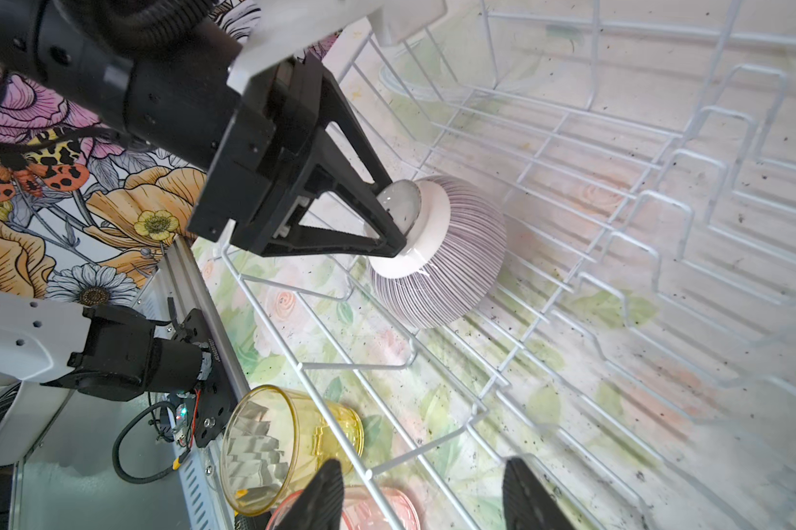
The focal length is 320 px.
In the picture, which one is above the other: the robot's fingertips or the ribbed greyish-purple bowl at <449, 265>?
In the picture, the ribbed greyish-purple bowl at <449, 265> is above the robot's fingertips.
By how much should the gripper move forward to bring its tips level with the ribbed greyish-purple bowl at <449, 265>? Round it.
I'd say 13 cm.
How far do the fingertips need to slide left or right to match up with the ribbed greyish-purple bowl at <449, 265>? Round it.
Estimate: 2 cm right.
